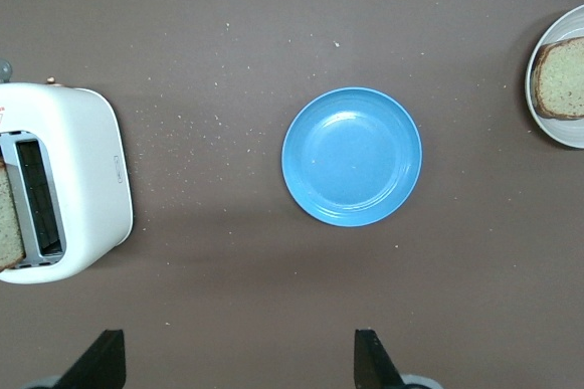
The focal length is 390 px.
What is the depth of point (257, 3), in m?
0.537
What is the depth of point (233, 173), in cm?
57.8
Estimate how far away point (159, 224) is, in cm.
59.0
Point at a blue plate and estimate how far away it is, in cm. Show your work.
Location: (353, 155)
Opposite edges: (302, 207), (401, 108)
Span in pixels = sqrt((401 - 302)**2 + (207 - 108)**2) = 140 px
Physical span ~ 19.7 cm
Depth = focal length * physical span / span in pixels = 390 * 19.7 / 140 = 54.9 cm
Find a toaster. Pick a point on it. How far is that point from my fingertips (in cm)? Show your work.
Where the fingertips would meet: pixel (241, 337), depth ~ 16.4 cm
Toaster: pixel (53, 133), depth ~ 40.7 cm
Ahead = object depth - fingertip depth = 40.7 - 16.4 = 24.3 cm
Right of the fingertips ~ -21.3 cm
Down from the fingertips ~ -12.2 cm
Total distance = sqrt(ahead**2 + right**2 + down**2) = sqrt(24.3**2 + (-21.3)**2 + (-12.2)**2) = 34.5 cm
